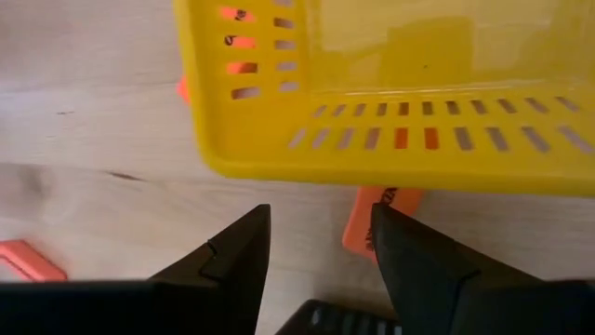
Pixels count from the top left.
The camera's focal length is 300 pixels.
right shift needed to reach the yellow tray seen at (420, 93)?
Yep.
